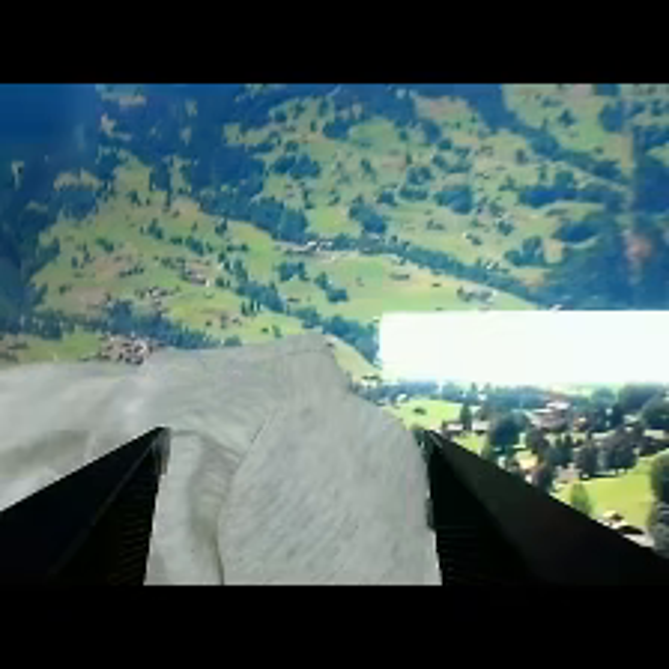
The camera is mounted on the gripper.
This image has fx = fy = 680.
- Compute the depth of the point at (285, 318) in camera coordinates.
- 50.6 centimetres
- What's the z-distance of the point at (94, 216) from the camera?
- 57.0 centimetres
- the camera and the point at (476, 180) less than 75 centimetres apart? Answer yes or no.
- yes
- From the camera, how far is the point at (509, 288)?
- 47.8 centimetres
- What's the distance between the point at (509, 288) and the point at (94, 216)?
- 33.7 centimetres
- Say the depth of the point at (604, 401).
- 44.2 centimetres
